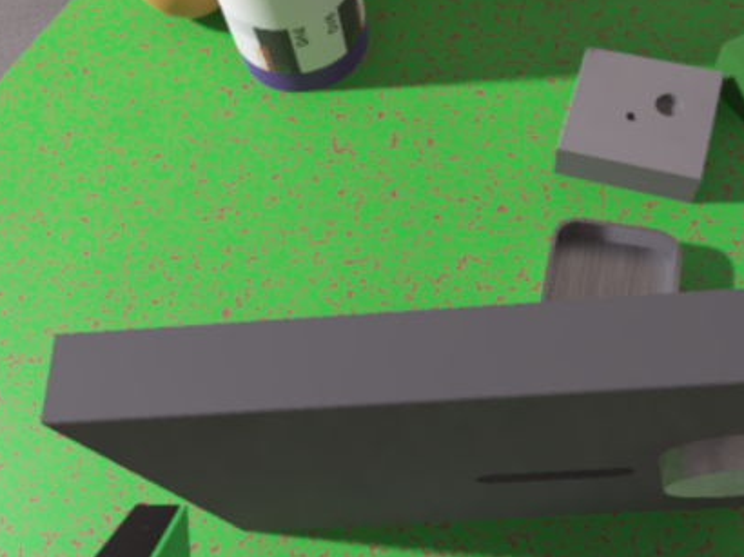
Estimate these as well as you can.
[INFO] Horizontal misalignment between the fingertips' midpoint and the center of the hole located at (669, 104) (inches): 9.2
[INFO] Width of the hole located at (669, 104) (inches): 0.5
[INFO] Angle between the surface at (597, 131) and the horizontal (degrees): 0
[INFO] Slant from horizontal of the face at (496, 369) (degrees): 0
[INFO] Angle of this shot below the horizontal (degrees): 63
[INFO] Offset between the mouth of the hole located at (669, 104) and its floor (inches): 0.2
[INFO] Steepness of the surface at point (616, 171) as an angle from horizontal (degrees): 89
